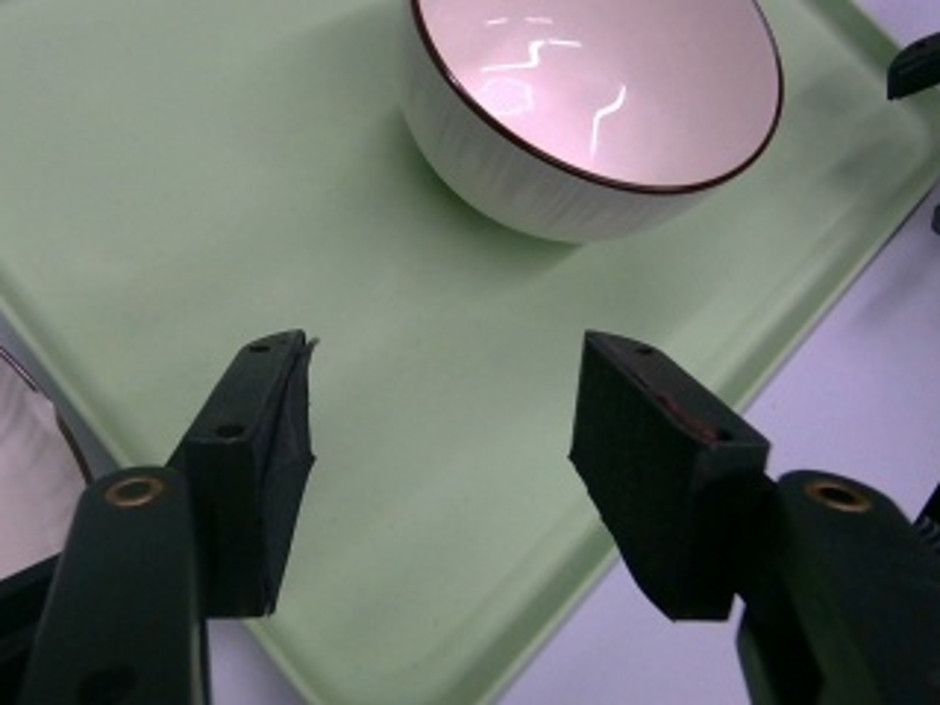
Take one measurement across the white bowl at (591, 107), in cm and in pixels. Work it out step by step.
Real span ≈ 10.7 cm
Opposite edges: (409, 121), (776, 121)
Span in the image = 776 - 409 = 367 px
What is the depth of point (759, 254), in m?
0.254
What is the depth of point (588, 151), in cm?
22.9
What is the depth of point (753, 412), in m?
0.230
